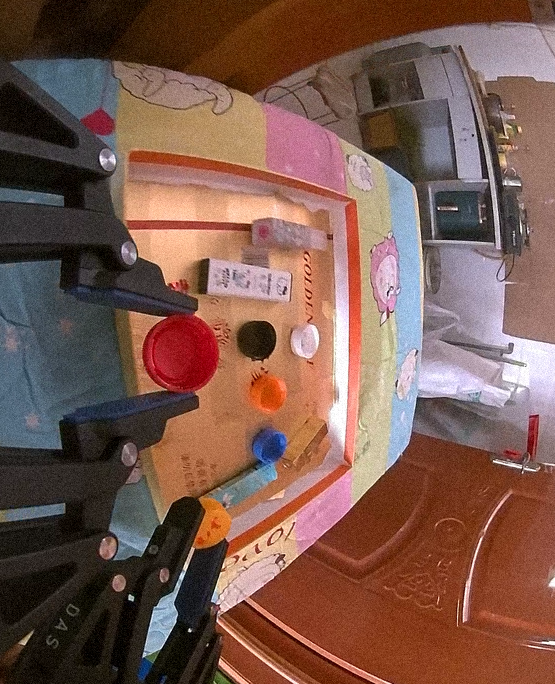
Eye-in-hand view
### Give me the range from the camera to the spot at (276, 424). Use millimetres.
280 mm

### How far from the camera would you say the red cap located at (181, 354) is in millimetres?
121 mm

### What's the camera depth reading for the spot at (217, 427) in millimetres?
234 mm

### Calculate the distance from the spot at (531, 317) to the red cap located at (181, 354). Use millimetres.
2119 mm

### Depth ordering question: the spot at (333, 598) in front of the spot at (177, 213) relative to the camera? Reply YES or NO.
NO

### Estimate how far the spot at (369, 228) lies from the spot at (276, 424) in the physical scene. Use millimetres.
271 mm

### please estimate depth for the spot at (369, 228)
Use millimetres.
377 mm

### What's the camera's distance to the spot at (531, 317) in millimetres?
1473 mm

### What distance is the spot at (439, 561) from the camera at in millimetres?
514 mm

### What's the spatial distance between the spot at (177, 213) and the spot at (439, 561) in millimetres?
797 mm

